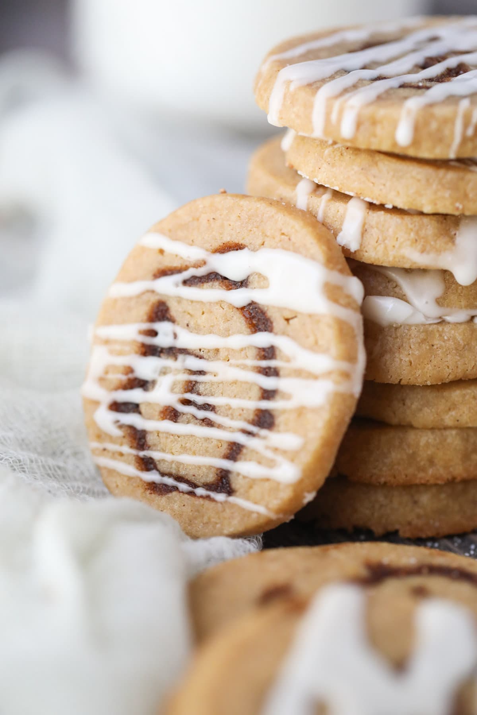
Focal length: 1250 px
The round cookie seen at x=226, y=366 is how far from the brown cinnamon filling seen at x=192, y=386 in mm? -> 9 mm
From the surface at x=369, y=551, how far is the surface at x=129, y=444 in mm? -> 53 mm
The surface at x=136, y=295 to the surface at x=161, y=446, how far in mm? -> 28 mm
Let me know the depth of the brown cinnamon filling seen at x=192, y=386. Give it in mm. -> 225 mm
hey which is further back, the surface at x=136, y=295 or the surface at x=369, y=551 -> The surface at x=136, y=295
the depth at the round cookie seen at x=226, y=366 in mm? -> 219 mm
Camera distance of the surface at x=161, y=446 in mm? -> 227 mm
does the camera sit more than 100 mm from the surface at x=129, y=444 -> Yep
